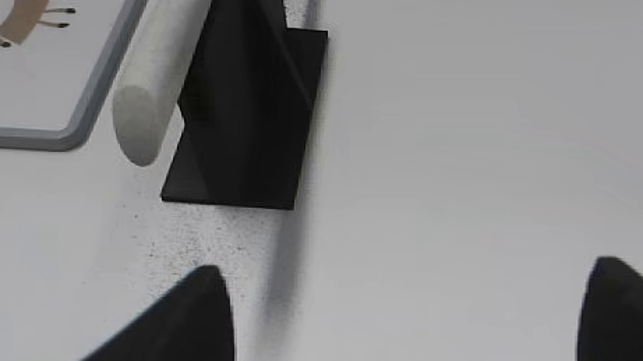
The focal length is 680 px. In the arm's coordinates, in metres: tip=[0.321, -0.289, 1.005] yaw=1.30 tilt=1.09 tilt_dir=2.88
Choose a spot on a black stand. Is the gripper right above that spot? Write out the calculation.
Black stand: at (253, 80)
Going straight down, the gripper lands: below the image
Offset right in the image: about -0.090 m
Offset up in the image: about 0.238 m
Image right, in the arm's axes = (cos(yaw), sin(yaw)) = (cos(1.30), sin(1.30)) = (0.267, 0.964)
Image up, in the arm's axes = (-sin(yaw), cos(yaw)) = (-0.964, 0.267)
Move = offset right * image right + offset up * image up = -0.090 * (0.267, 0.964) + 0.238 * (-0.964, 0.267) = (-0.253, -0.023) m
Target = tip + move = (0.321, -0.289) + (-0.253, -0.023) = (0.068, -0.312) m
Distance to move = sqrt((-0.253)^2 + (-0.023)^2) = 0.254 m
Lined up (within 0.02 m)? 0.254 >= 0.02, so no
